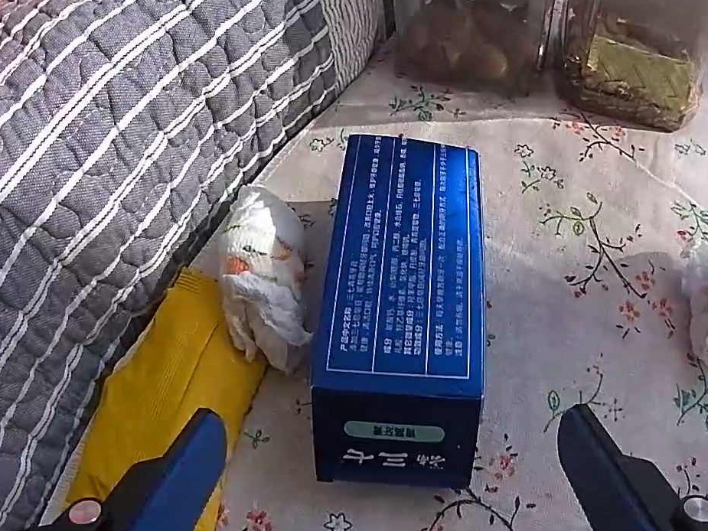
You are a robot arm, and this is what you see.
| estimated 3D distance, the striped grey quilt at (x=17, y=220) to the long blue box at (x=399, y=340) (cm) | 14.7 |
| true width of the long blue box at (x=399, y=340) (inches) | 2.1 |
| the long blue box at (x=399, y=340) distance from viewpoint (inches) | 5.9 |
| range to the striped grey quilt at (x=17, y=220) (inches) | 5.1 |
